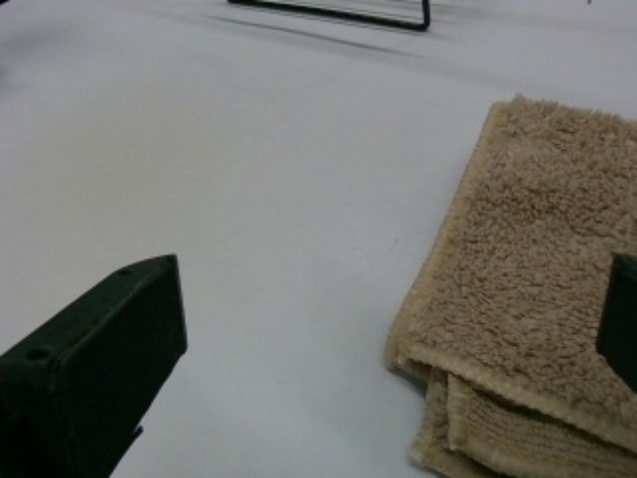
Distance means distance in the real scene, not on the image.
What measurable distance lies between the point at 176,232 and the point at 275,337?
0.269 feet

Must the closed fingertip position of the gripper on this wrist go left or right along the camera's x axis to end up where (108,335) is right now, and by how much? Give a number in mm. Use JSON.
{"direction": "left", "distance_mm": 49}

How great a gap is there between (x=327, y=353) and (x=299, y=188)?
0.086m

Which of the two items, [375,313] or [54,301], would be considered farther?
[54,301]

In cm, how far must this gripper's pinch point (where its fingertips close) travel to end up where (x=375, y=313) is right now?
4.8

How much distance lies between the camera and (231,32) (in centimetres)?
33.4

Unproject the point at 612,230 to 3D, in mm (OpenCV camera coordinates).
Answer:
(95, -3, 132)

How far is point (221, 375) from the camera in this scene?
156 mm

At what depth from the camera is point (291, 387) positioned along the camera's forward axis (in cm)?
14.6

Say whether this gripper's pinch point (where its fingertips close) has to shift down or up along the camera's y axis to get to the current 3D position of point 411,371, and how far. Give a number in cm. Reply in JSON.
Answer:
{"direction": "down", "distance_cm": 3.5}

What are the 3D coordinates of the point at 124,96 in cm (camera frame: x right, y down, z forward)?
(-13.5, -10.0, 31.2)

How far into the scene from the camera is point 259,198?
209 mm

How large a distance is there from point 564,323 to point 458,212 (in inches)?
2.00

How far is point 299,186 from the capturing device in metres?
0.207

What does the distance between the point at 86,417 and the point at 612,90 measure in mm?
233

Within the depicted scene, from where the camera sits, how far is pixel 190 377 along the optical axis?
0.520 feet

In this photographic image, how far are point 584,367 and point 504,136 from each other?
91mm

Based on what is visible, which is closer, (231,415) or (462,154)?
(231,415)

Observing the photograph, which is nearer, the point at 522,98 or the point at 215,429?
the point at 215,429

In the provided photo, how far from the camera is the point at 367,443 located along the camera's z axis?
128 millimetres

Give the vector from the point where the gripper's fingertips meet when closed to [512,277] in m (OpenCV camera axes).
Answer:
(0.045, 0.006, 0.023)

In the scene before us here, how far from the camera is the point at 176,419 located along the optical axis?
15.0cm

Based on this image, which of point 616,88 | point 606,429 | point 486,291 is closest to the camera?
point 606,429

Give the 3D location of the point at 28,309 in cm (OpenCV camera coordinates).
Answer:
(-12.9, 3.2, 20.3)

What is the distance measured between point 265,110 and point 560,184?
0.552 ft

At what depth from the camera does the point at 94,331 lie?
2.61 inches

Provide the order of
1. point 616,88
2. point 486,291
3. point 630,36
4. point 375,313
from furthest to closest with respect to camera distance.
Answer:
point 630,36 > point 616,88 > point 375,313 > point 486,291
